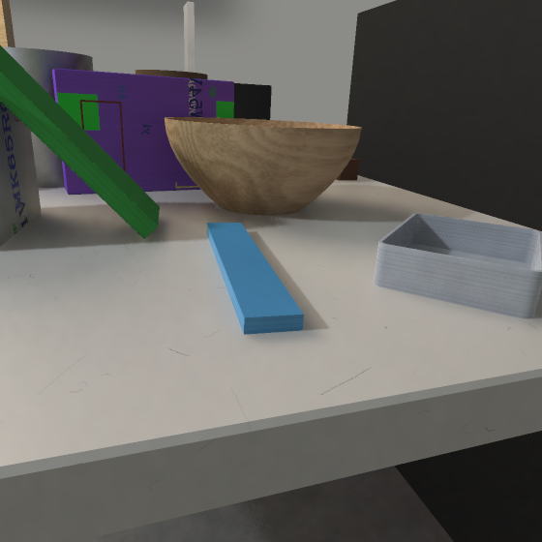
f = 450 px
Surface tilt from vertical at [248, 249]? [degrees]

90°

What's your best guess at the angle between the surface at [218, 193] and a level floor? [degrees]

47°

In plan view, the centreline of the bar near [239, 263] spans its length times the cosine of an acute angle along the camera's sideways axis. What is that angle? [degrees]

77°

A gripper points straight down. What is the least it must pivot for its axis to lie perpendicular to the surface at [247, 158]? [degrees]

67°

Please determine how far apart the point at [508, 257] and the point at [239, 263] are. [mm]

174 mm

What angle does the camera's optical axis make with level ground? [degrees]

20°

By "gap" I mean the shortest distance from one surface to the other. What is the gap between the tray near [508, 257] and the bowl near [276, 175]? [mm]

80 mm

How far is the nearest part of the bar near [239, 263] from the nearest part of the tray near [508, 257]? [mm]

54 mm

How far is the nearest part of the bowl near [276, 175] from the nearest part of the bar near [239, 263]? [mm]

38 mm

